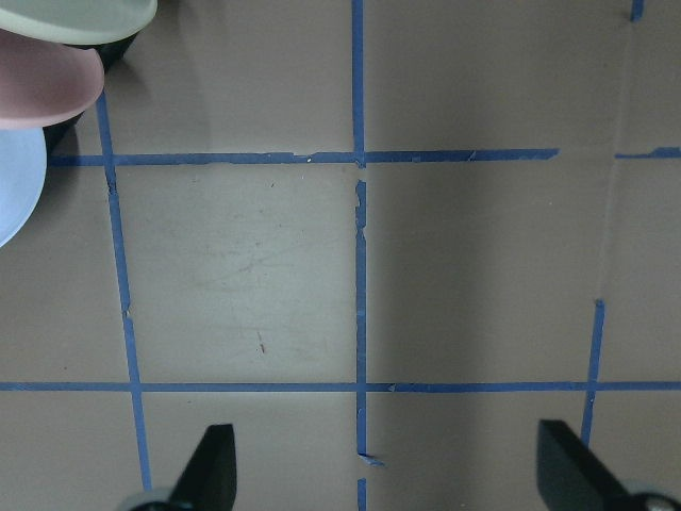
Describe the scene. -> A pale grey-beige surface is marked with a grid of blue tape, with some strips torn or missing. At the upper left are parts of pale green, pink and light blue rounded items, with something black beneath them. Two dark gripper fingers show at the bottom edge.
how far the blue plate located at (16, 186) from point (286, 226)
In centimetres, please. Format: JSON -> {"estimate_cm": 24.7}
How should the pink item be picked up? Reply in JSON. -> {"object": "pink rounded item", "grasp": "pinch gently by an exposed edge", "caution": "avoid bumping the green and blue items beside it"}
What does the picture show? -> A mostly empty surface with a blue tape grid, a few pastel rounded dishes or similar items at the upper left, and dark gripper fingers at the bottom.
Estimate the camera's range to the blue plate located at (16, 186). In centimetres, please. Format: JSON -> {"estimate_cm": 44.7}
